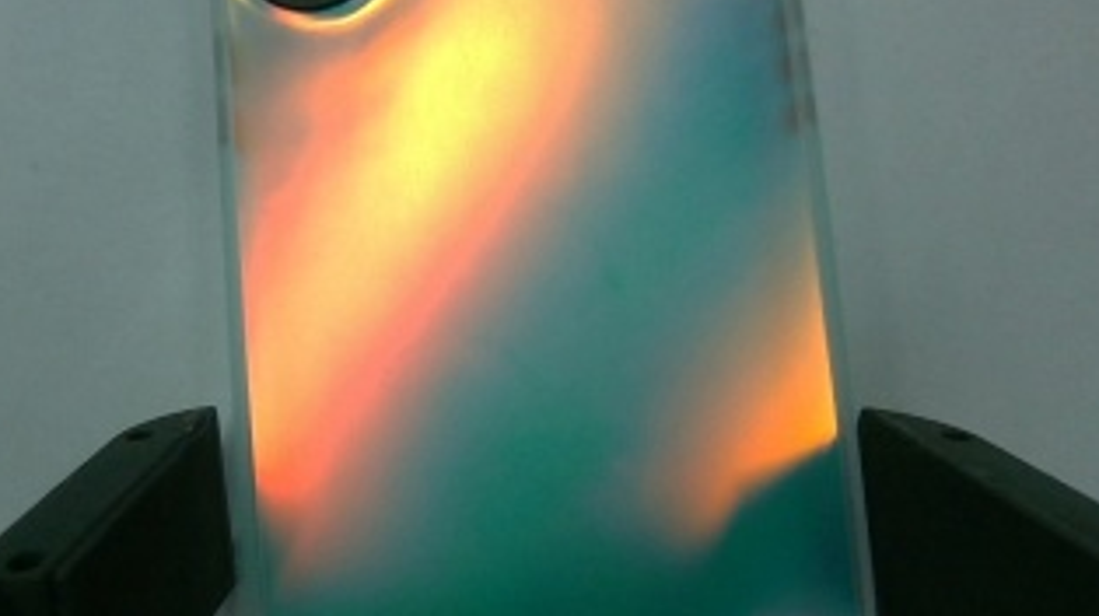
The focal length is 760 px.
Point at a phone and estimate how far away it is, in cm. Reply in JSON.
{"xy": [537, 407], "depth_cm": 8.6}
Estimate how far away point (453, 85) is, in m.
0.09
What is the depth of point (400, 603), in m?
0.08
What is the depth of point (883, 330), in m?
0.10
